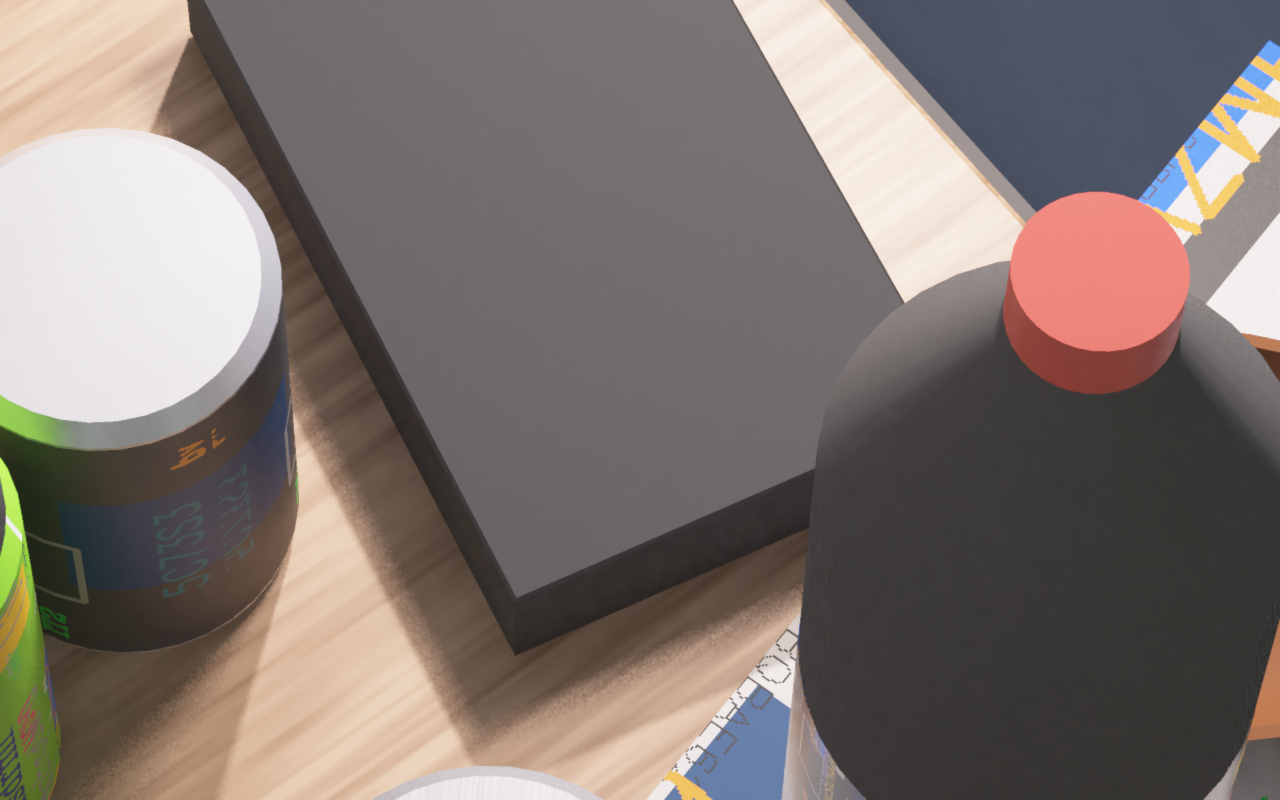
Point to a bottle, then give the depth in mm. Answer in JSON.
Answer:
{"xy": [1042, 533], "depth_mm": 1026}

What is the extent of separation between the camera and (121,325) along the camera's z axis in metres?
1.21

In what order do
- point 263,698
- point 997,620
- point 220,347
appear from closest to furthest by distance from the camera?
point 997,620, point 220,347, point 263,698

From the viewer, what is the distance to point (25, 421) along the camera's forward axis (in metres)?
1.21

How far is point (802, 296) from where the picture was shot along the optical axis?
1310 millimetres

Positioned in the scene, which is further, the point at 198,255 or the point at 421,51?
the point at 421,51

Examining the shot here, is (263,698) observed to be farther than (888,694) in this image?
Yes

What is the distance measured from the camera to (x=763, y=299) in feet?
4.29

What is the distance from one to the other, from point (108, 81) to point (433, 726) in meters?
0.18

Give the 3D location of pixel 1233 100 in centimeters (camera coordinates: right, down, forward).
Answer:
(13.6, -6.9, 136.7)

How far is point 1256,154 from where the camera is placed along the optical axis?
136.1 cm

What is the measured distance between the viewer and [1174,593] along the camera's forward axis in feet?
3.40

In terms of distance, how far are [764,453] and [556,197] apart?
3.04 inches

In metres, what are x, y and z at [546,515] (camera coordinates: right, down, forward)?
(-0.020, 0.025, 1.285)

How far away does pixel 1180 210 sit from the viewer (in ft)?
4.44

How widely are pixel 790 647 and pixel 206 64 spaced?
0.20m

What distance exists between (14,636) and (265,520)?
0.09 meters

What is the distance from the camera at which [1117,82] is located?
2191mm
